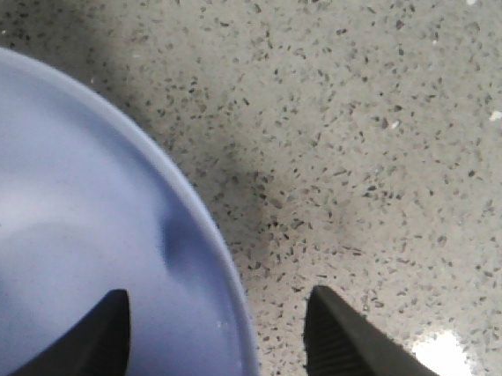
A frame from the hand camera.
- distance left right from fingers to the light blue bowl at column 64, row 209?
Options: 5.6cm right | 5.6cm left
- 5.6cm left
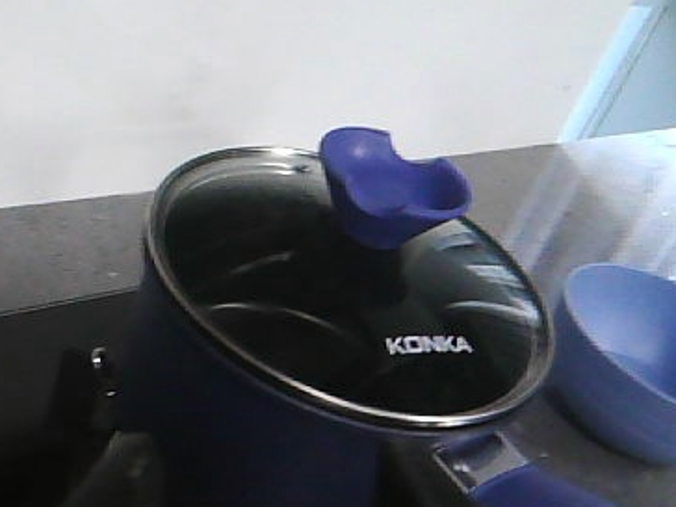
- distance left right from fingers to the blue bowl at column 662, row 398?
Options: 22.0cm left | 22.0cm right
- 22.0cm right
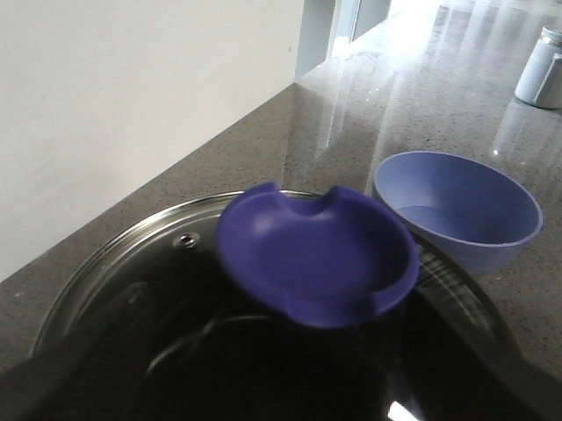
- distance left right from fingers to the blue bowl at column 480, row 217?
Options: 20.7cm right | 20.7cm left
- 20.7cm right
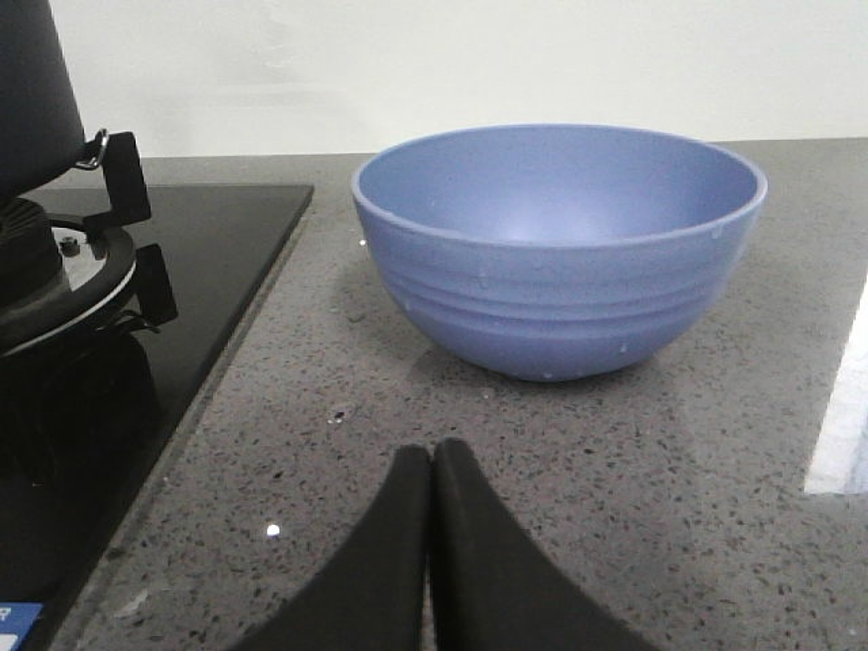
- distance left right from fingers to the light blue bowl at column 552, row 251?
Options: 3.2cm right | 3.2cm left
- 3.2cm right
